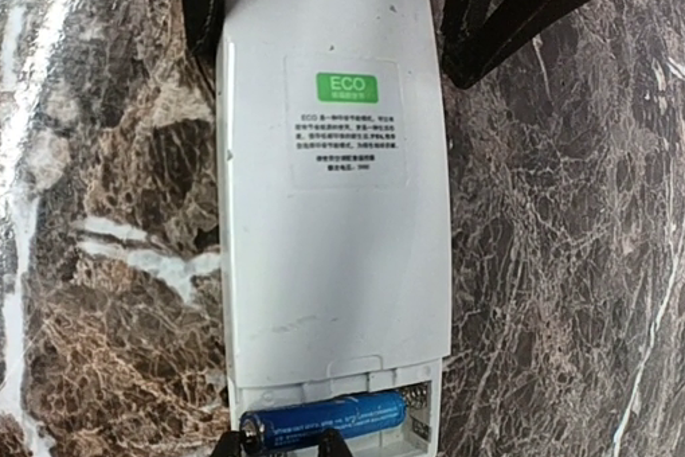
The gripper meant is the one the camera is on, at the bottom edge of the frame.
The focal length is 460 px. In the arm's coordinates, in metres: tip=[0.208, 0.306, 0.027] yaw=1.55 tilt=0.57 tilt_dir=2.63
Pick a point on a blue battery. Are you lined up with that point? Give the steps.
Blue battery: pixel (289, 428)
Where the gripper would land: (261, 421)
Offset right in the image ≈ 0.000 m
Offset up in the image ≈ 0.008 m
Image right, in the arm's axes = (cos(yaw), sin(yaw)) = (cos(1.55), sin(1.55)) = (0.021, 1.000)
Image up, in the arm's axes = (-sin(yaw), cos(yaw)) = (-1.000, 0.021)
Move = offset right × image right + offset up × image up = 0.000 × (0.021, 1.000) + 0.008 × (-1.000, 0.021) = (-0.008, 0.000) m
Target = tip + move = (0.208, 0.306) + (-0.008, 0.000) = (0.200, 0.306) m
Length of the move = √((-0.008)² + 0.000²) = 0.008 m
Lined up (within 0.02 m)? 0.008 < 0.02, so yes
